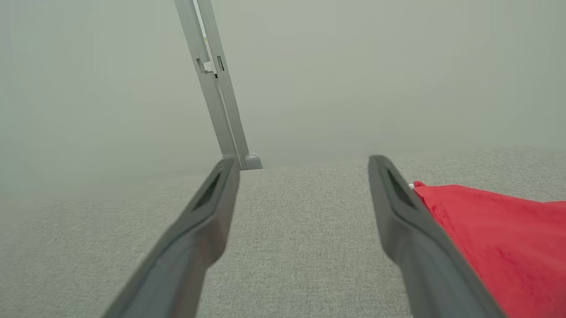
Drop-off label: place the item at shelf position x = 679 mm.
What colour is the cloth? The cloth is red.
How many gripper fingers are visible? Two fingers
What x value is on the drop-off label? 679 mm
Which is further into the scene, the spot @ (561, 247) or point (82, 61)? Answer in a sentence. I'd go with point (82, 61).
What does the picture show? Two gripper fingers reach over a grey textured surface with red fabric on the right and a grey metal post standing near a pale wall.
